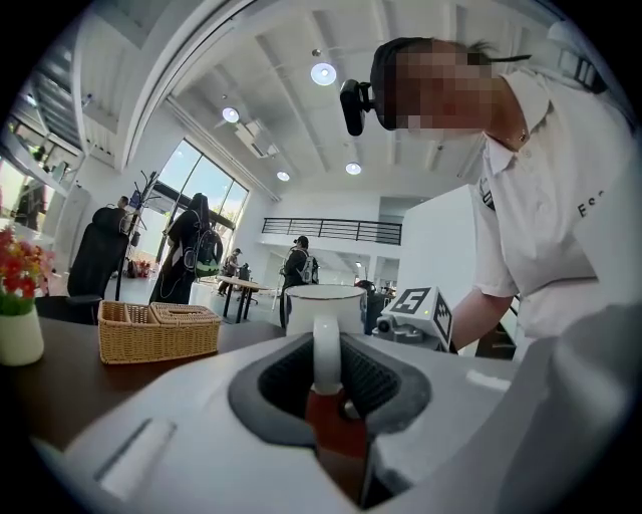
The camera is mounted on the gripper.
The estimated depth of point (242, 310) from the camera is 2.64 metres.
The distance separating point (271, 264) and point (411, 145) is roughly 6.80 metres.
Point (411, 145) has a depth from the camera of 3.68 metres.
